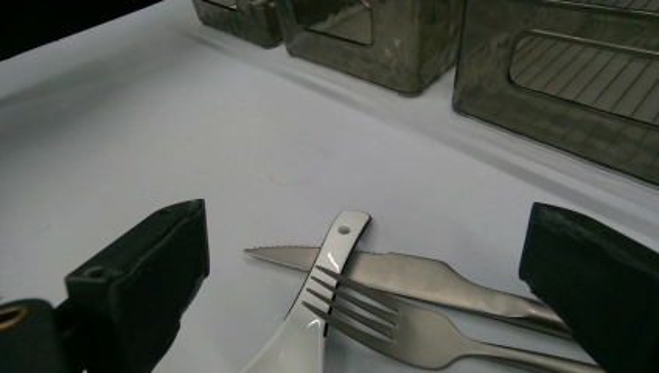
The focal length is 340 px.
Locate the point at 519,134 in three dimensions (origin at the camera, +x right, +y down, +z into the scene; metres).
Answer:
(0.113, -0.031, 0.200)

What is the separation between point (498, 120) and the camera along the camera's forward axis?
0.671ft

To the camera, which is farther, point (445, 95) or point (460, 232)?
point (445, 95)

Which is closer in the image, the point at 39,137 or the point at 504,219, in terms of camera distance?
the point at 504,219

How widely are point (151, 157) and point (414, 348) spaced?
0.218 metres

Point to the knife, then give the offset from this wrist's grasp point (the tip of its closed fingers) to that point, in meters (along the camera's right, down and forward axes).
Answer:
(412, 272), offset (0.029, 0.032, 0.039)

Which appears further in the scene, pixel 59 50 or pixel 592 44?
pixel 59 50

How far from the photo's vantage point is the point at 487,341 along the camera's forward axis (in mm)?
129

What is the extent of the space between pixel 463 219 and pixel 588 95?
13.4cm

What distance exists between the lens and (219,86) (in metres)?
0.304

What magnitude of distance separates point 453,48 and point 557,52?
8.1 cm

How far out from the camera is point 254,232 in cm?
18.5

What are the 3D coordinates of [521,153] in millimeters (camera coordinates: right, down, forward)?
(110, -19, 192)

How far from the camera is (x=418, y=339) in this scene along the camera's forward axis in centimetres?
13.1

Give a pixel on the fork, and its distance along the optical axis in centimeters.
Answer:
(389, 322), 13.8 centimeters

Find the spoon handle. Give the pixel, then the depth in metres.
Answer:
(339, 240), 0.158 metres

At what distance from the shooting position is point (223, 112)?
0.273 meters

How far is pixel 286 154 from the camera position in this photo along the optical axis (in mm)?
224

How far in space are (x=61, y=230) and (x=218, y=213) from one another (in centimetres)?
10.6

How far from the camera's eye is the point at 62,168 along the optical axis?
258 millimetres
